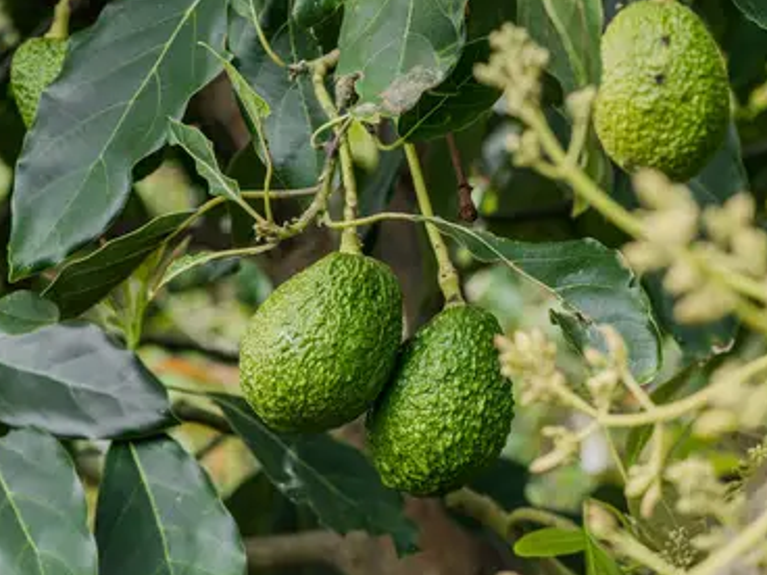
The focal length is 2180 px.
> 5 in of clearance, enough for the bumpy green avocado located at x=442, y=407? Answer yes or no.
yes
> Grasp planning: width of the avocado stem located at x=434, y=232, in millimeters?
6 mm
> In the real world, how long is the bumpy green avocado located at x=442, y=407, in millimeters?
95 mm
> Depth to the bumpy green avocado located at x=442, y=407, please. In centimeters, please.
104.6 cm
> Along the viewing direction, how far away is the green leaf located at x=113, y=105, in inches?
43.6 in
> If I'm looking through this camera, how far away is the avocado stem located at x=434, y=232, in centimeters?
108.2 cm
